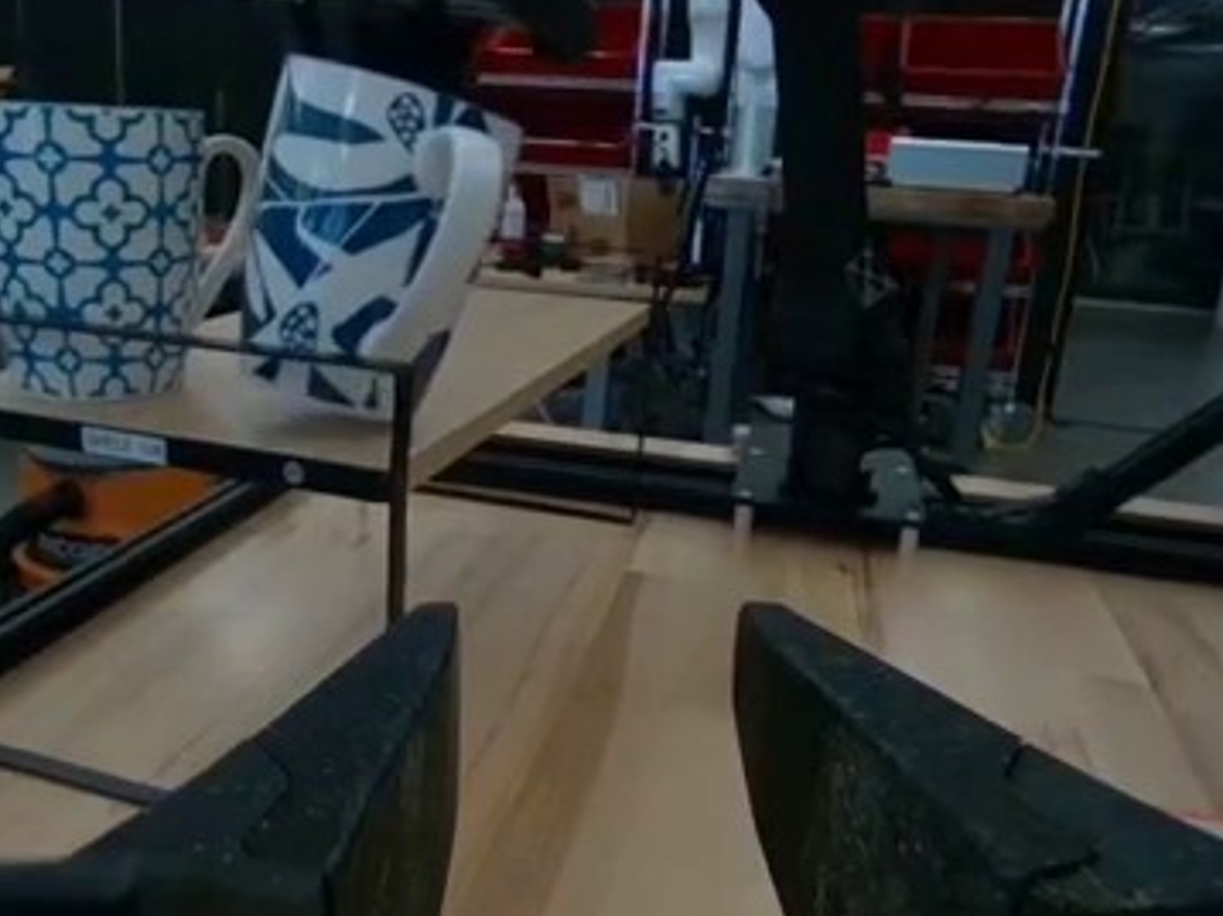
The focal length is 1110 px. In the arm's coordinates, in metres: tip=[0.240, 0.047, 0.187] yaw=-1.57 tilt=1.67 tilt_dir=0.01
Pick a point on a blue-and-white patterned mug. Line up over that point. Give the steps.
Blue-and-white patterned mug: pixel (87, 172)
Where the gripper would land: below the picture
Offset right in the picture ≈ -0.164 m
Offset up in the picture ≈ 0.293 m
Picture right, in the arm's axes = (cos(yaw), sin(yaw)) = (cos(-1.57), sin(-1.57)) = (0.001, -1.000)
Picture up, in the arm's axes = (-sin(yaw), cos(yaw)) = (1.000, 0.001)
Move = offset right × picture right + offset up × picture up = -0.164 × (0.001, -1.000) + 0.293 × (1.000, 0.001) = (0.293, 0.164) m
Target = tip + move = (0.240, 0.047) + (0.293, 0.164) = (0.533, 0.211) m
Distance to move = √(0.293² + 0.164²) = 0.336 m
Lined up already (within 0.02 m)? 0.336 ≥ 0.02, so no
